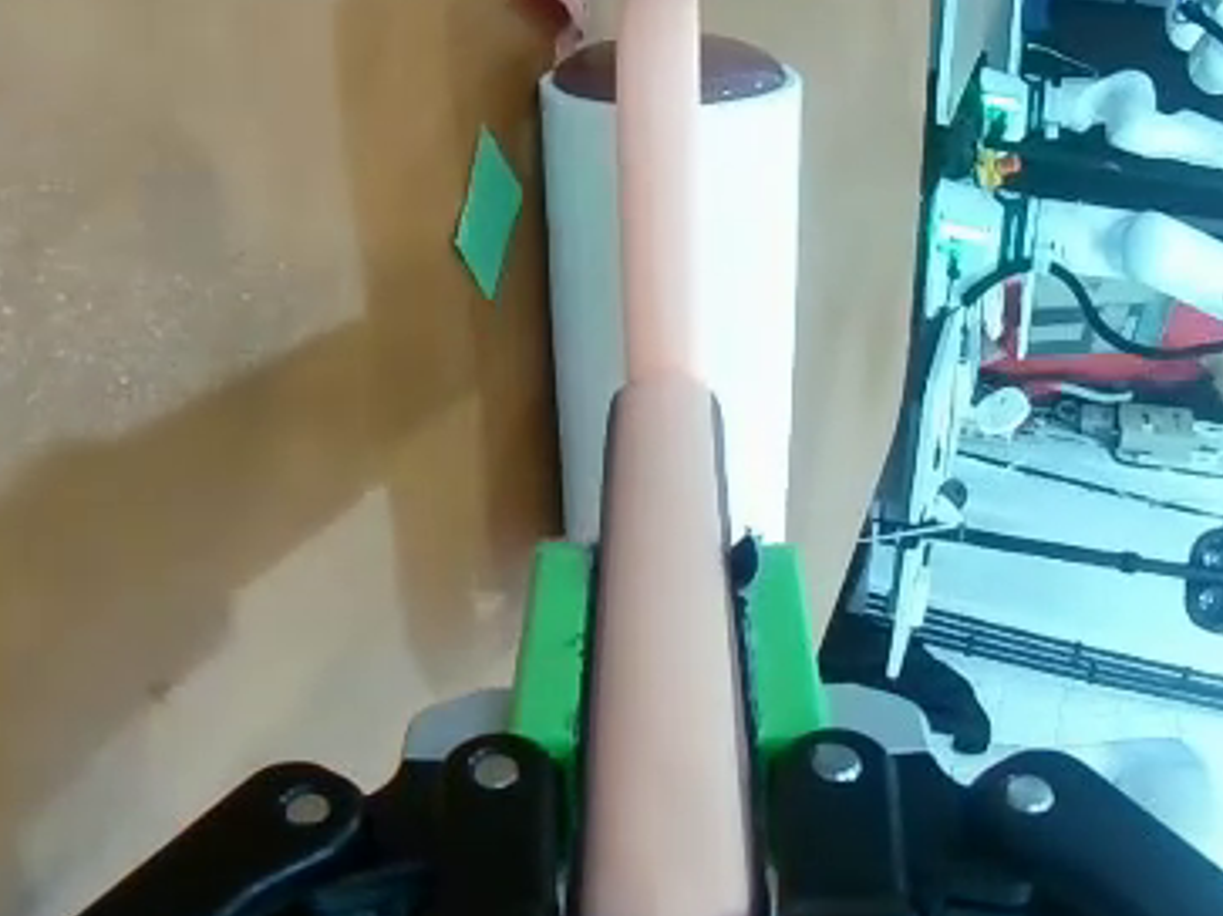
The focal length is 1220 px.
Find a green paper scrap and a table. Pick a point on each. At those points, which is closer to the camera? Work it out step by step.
Green paper scrap: at (493, 210), depth ≈ 19.4 cm
Table: at (21, 139), depth ≈ 10.0 cm
Comparison: 10.0 < 19.4
Closer to the camera: table
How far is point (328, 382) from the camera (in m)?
0.15
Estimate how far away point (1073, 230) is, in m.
1.76
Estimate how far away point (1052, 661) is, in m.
3.69
